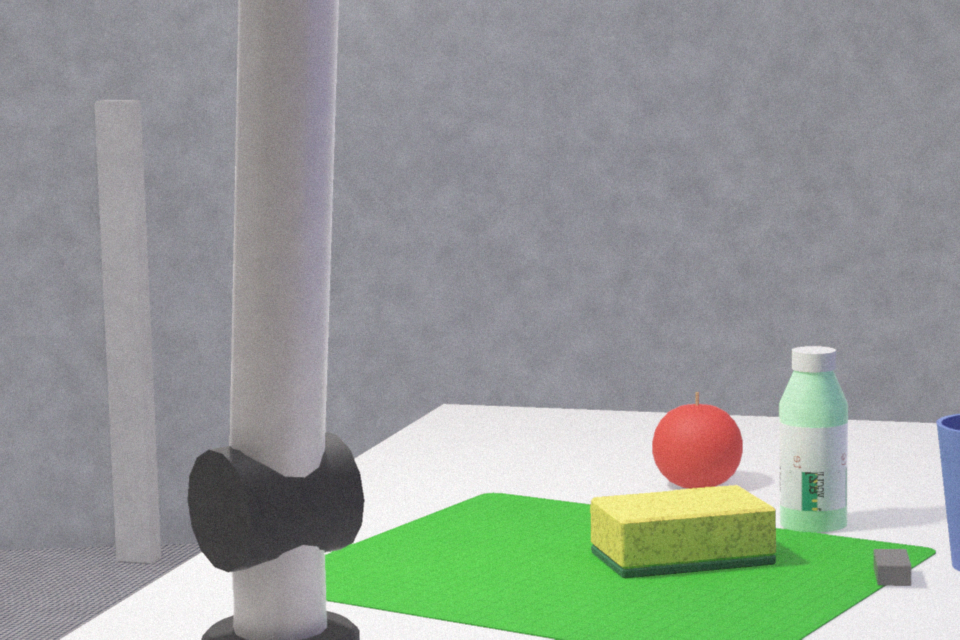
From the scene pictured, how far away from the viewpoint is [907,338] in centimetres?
492.9

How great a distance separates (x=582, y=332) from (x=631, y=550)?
3495 mm

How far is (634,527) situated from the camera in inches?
54.82

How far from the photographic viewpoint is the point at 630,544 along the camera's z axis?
1.393 m

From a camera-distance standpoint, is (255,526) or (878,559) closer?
(255,526)

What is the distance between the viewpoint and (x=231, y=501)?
45.10 inches

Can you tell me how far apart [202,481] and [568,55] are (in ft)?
12.129

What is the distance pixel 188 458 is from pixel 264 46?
384.7 cm

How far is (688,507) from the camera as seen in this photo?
1.420 metres

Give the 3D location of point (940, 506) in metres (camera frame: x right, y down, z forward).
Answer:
(0.334, 0.135, 1.573)

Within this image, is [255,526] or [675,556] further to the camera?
[675,556]

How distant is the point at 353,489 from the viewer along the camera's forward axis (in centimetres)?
117.1

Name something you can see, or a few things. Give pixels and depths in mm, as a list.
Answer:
- bottle [813, 445]: 1493 mm

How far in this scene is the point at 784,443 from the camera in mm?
1507

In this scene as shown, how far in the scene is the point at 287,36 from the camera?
3.586 ft

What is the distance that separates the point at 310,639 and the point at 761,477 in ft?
1.957

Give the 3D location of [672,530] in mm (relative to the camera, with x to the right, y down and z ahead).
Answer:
(124, 136, 1399)

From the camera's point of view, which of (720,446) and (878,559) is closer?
(878,559)
